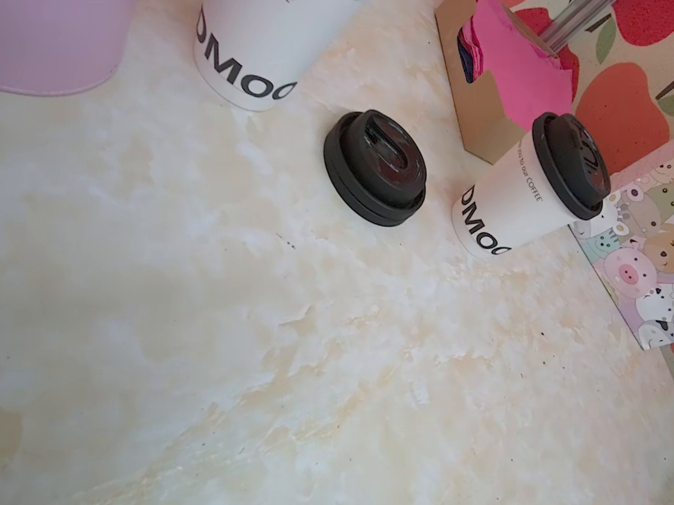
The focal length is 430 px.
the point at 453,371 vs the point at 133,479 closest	point at 133,479
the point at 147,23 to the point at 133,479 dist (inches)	10
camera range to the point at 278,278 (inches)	11
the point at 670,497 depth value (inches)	17
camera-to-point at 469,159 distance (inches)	18
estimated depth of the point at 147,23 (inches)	12
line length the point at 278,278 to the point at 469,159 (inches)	11
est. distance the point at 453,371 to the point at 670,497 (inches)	14
